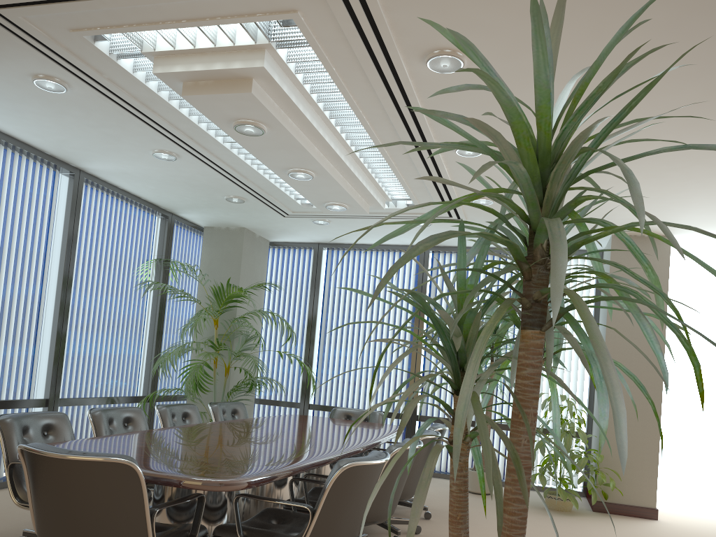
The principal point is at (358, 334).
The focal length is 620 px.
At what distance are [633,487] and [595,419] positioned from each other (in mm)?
6112

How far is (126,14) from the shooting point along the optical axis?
3.20 m

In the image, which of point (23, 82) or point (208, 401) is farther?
point (208, 401)

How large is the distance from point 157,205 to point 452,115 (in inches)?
268

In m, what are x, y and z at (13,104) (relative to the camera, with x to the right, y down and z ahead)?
(-2.54, -1.69, 4.55)

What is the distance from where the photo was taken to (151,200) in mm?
7070

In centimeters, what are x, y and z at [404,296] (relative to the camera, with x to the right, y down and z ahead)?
(9, -7, 115)

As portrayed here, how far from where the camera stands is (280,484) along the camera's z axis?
4681 millimetres

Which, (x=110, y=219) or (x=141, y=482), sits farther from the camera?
(x=110, y=219)

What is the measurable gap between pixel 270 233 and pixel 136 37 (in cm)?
479

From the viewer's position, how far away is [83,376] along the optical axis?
6.44 metres

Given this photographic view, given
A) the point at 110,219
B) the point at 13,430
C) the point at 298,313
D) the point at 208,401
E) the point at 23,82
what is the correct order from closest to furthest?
the point at 13,430
the point at 23,82
the point at 110,219
the point at 208,401
the point at 298,313

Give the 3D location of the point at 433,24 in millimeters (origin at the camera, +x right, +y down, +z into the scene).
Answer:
(148, -610, 1213)

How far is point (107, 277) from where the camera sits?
674 cm

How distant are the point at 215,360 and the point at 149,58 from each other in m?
3.83

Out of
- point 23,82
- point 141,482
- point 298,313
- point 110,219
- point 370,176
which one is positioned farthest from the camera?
point 298,313

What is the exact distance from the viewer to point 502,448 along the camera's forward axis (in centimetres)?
790

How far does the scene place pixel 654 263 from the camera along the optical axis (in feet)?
22.0

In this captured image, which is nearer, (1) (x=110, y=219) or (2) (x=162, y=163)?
(2) (x=162, y=163)

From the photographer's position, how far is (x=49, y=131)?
5.07 m

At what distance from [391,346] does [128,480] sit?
19.5ft

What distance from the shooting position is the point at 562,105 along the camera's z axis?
4.01ft

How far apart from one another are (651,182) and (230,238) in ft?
16.8
